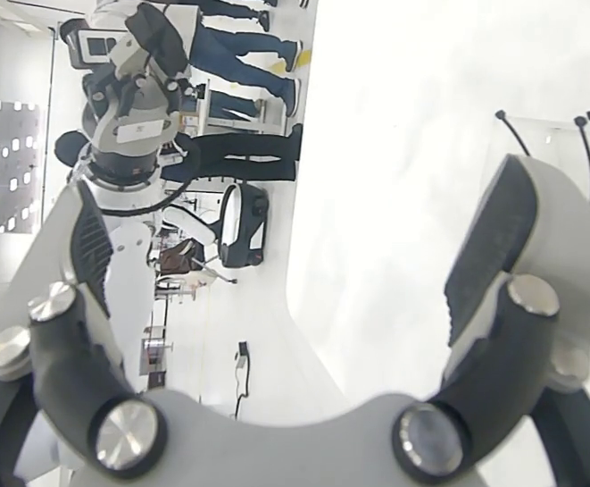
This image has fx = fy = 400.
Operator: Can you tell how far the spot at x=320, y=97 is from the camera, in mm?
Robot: 606 mm.
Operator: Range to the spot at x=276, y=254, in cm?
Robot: 327.9 cm.
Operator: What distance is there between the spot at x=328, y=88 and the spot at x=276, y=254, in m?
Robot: 2.725 m.
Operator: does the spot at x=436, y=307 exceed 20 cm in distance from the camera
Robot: Yes.
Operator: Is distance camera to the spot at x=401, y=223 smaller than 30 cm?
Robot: No.
